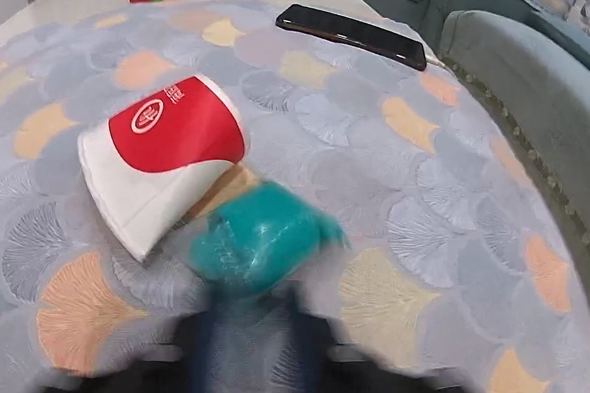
Q1. Would a camera move just long enough to touch the teal wrapper be too short to touch the phone?
A: no
B: yes
A1. B

Q2. If some code reports x(the teal wrapper) > x(the phone) for this photo, which way across the image, right or left, does its x-axis run?
A: right
B: left
A2. B

Q3. Relative to the tipped paper cup, does the phone belong to the foreground or the background of the shot?
A: the background
B: the foreground
A3. A

Q4. Which half of the photo, right or left, would you crop off to get rid of the tipped paper cup?
A: left
B: right
A4. A

Q5. Pushing the tipped paper cup from its right side in the image, would it travel toward the edge or the middle of the photo?
A: the middle
B: the edge
A5. B

Q6. To shrink the gap between the phone and the teal wrapper, which way in the picture should the phone be slid, left or right?
A: left
B: right
A6. A

